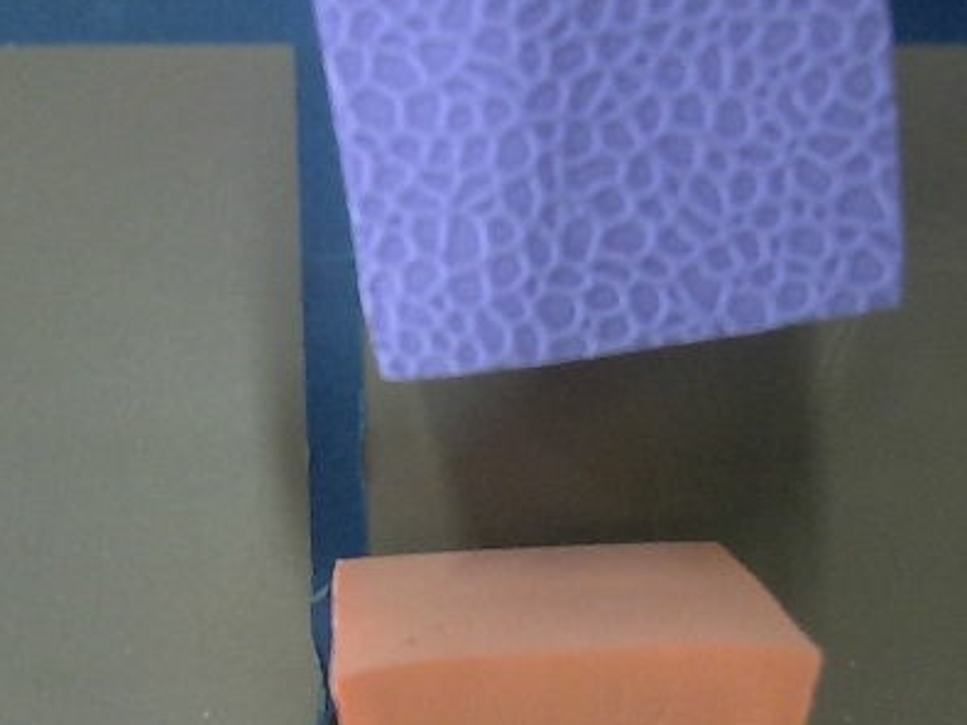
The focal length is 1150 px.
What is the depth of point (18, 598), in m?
0.202
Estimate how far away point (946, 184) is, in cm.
18.5
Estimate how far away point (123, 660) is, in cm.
20.5
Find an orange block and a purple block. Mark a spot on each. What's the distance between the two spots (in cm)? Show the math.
Orange block: at (574, 718), depth ~ 13.7 cm
Purple block: at (618, 118), depth ~ 11.9 cm
Difference across the image ~ 6.6 cm
Depth difference = 13.7 - 11.9 = 1.8 cm
Straight-line distance = sqrt(difference across the image**2 + depth difference**2) = sqrt(6.6**2 + 1.8**2) = 6.8 cm
